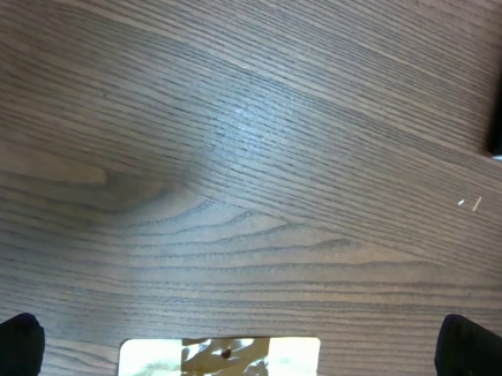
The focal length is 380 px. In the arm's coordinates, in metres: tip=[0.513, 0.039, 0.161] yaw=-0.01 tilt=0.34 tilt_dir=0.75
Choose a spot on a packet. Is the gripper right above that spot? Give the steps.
Packet: at (235, 373)
Spot straight below the gripper: (169, 198)
Offset right in the picture ≈ 0.048 m
Offset up in the picture ≈ -0.145 m
Picture right, in the arm's axes = (cos(yaw), sin(yaw)) = (cos(-0.01), sin(-0.01)) = (1.000, -0.010)
Picture up, in the arm's axes = (-sin(yaw), cos(yaw)) = (0.010, 1.000)
Move = offset right × picture right + offset up × picture up = 0.048 × (1.000, -0.010) + (-0.145) × (0.010, 1.000) = (0.047, -0.145) m
Goal = tip + move = (0.513, 0.039) + (0.047, -0.145) = (0.560, -0.106) m
Length of the move = √(0.047² + (-0.145)²) = 0.152 m
Lined up (within 0.02 m)? 0.152 ≥ 0.02, so no
